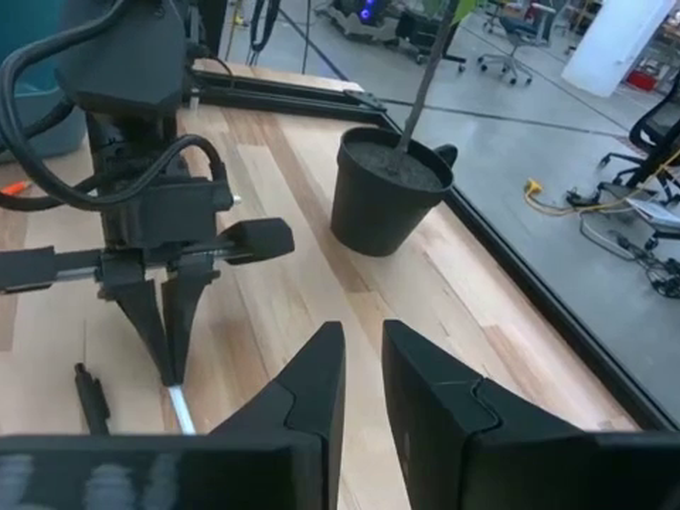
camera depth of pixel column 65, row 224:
38.8 cm.
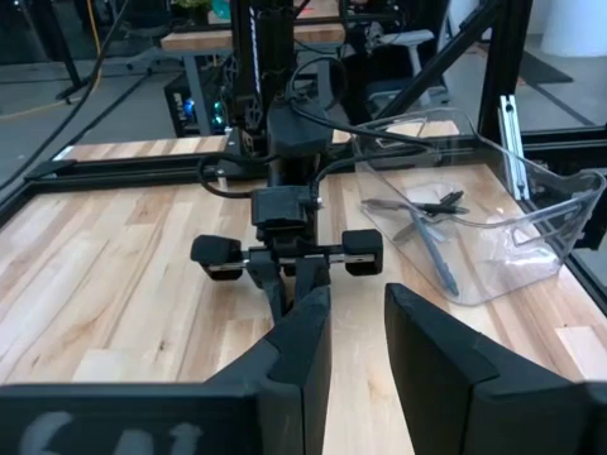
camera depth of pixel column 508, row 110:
59.4 cm.
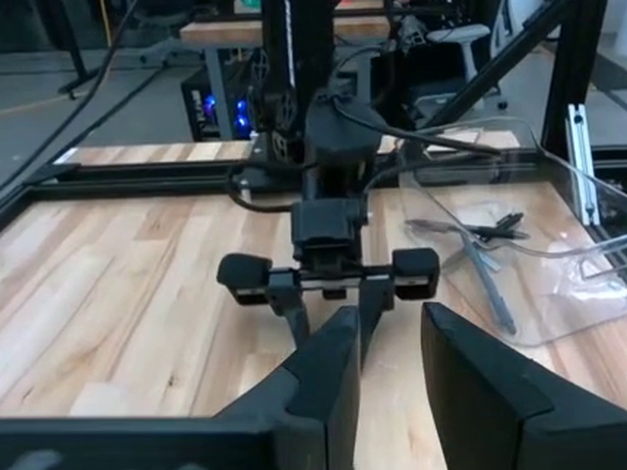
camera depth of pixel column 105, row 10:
468.8 cm.
